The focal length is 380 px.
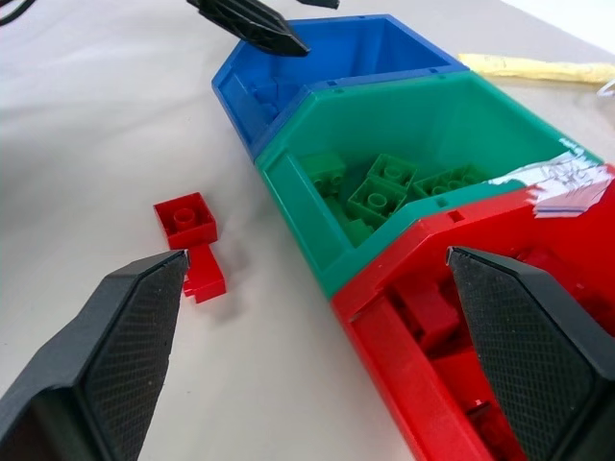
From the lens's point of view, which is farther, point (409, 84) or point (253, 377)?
point (409, 84)

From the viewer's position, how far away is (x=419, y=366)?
0.162 meters

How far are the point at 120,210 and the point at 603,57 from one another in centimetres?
65.4

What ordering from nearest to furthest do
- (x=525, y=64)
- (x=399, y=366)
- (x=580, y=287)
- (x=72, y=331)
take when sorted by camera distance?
1. (x=72, y=331)
2. (x=399, y=366)
3. (x=580, y=287)
4. (x=525, y=64)

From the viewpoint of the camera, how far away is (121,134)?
1.073 feet

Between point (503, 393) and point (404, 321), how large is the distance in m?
0.101

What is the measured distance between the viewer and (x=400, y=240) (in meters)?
0.177

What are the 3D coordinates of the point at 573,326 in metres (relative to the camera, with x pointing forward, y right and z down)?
(0.063, 0.046, 0.016)

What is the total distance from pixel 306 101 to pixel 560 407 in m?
0.216

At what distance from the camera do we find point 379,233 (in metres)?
0.187

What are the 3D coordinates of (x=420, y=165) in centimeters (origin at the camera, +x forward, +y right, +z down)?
(30.9, 9.7, -5.2)

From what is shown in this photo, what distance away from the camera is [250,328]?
21.6 centimetres

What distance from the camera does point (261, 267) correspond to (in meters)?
0.244

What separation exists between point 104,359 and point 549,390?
2.91 inches

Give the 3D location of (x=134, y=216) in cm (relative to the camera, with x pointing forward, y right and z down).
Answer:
(26.4, -11.7, -0.9)

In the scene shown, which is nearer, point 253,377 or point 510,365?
point 510,365

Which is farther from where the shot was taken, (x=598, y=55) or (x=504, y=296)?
(x=598, y=55)

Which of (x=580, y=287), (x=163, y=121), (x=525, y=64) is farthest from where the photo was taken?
(x=525, y=64)

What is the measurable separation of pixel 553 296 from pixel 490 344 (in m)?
0.019

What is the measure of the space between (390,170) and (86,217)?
0.217 m

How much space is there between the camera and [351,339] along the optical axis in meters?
0.186

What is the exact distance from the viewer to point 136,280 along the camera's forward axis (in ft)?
0.241

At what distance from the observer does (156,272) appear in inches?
3.14
